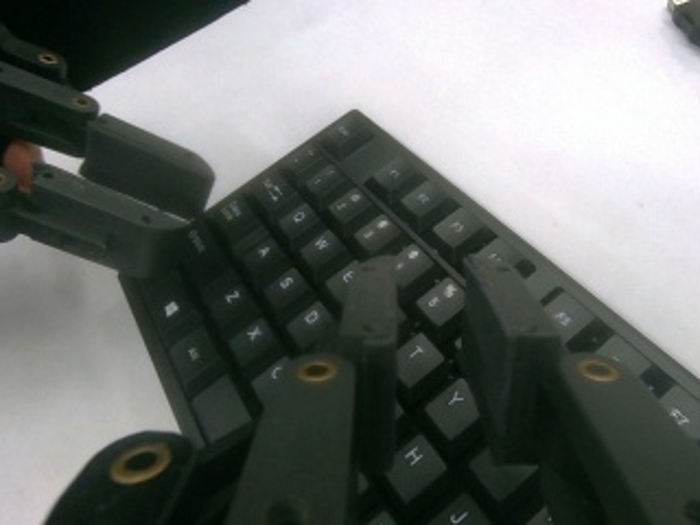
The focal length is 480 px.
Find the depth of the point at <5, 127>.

16.6 centimetres or so.

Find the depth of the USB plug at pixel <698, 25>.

20.8 centimetres or so.

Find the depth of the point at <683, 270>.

15.6 centimetres or so.

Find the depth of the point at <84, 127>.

16.7 centimetres or so.

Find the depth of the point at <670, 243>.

16.2 centimetres or so.

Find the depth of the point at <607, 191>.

18.1 centimetres or so.

